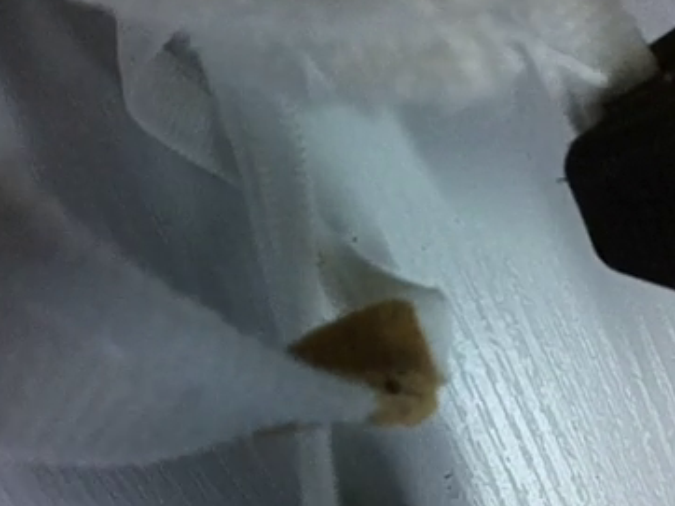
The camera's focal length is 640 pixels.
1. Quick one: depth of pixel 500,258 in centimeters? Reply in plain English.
It's about 9.8 cm away.
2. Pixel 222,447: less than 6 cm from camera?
no
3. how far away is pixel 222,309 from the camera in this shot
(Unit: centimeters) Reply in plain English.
I'd estimate 9.5 cm.
